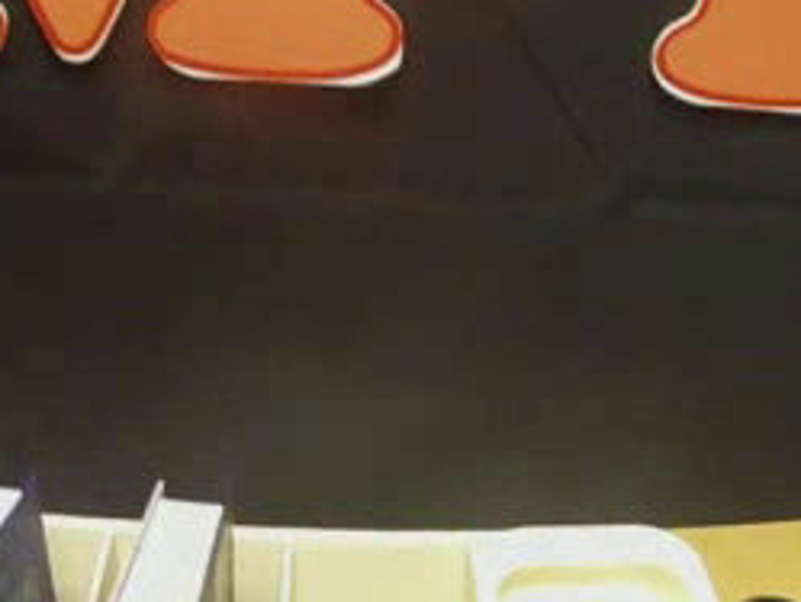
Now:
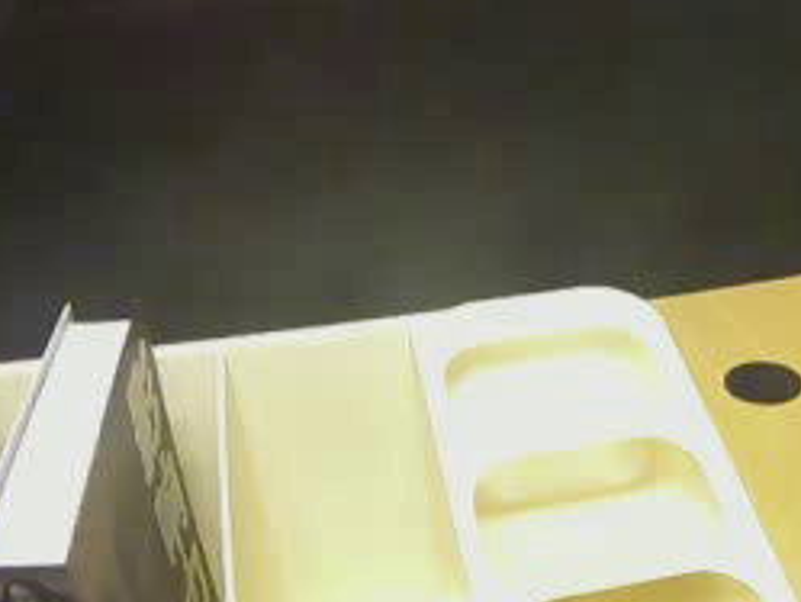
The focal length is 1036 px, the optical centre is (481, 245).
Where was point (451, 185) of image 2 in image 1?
[505, 397]
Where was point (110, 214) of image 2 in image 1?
[180, 385]
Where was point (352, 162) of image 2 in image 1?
[415, 364]
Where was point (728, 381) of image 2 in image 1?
out of view
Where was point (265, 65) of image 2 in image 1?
[351, 264]
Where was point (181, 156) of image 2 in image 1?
[255, 336]
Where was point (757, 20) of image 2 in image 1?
out of view
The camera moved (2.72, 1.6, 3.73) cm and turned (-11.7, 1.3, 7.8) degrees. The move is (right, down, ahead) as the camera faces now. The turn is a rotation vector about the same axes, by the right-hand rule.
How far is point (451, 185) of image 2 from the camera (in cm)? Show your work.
Same point in image 1: (505, 397)
Lens distortion: too large to triangulate
Depth by eye ≈ 70.3 cm
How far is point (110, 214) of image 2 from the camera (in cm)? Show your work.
Same point in image 1: (180, 385)
Lens distortion: too large to triangulate
Depth by eye ≈ 66.6 cm
